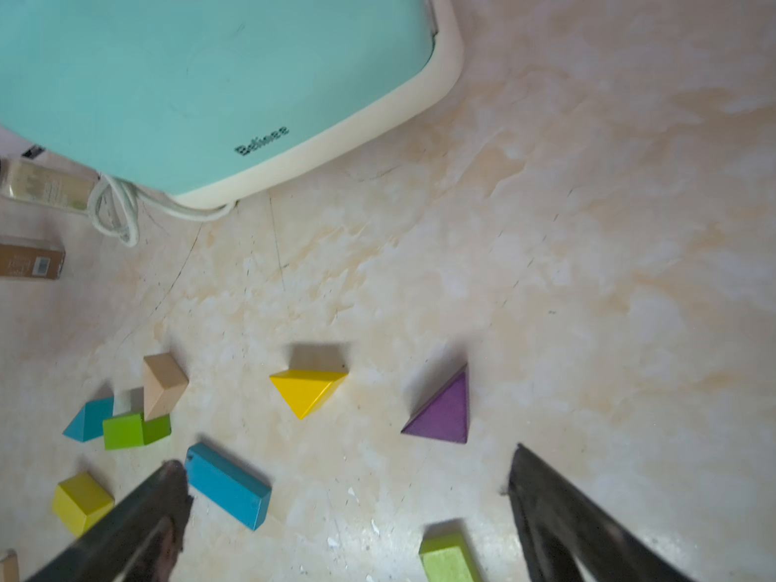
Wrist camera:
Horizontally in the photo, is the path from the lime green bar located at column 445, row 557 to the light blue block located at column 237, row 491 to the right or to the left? left
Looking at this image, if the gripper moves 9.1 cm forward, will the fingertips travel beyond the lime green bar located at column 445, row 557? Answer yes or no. yes
